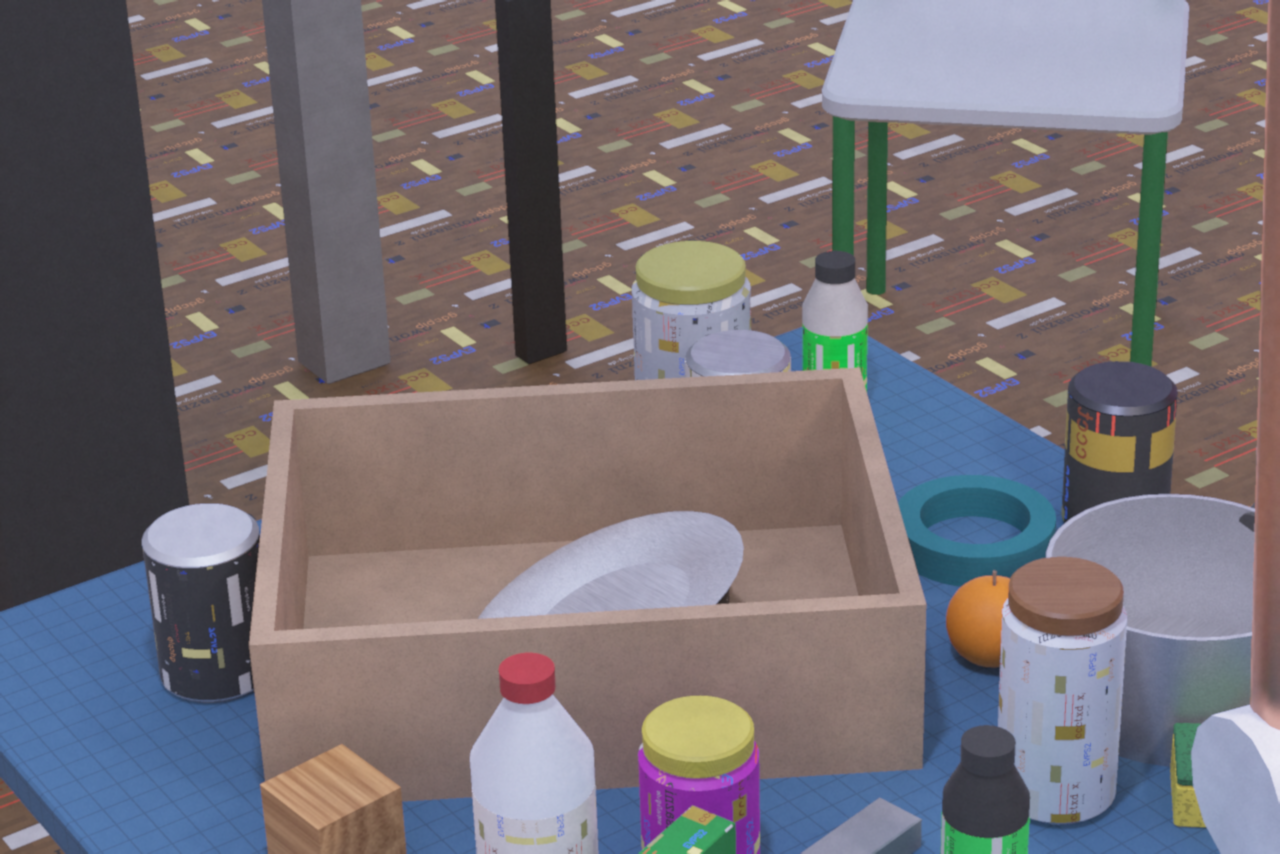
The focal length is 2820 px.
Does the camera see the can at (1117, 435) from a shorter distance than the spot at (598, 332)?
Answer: yes
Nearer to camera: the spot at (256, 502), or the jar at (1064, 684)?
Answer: jar at (1064, 684)
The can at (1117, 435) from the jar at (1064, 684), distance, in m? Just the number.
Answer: 0.32
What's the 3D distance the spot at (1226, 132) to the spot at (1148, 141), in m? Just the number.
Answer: 1.11
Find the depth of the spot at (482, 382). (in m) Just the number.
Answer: 3.81
